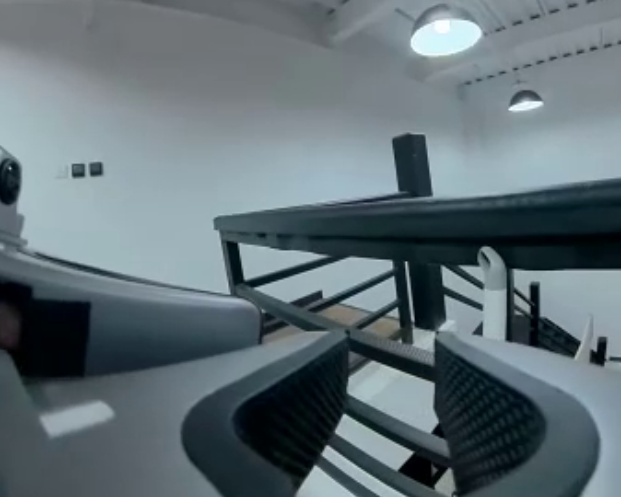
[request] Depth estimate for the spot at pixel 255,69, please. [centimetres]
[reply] About 216.3 centimetres
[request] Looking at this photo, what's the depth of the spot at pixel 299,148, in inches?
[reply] About 98.1 inches
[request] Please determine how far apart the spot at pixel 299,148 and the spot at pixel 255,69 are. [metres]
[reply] About 0.806 metres
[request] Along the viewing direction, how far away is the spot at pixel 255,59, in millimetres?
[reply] About 2149 millimetres
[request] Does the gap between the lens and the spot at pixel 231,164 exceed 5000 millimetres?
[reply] No
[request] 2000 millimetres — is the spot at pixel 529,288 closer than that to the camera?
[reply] No
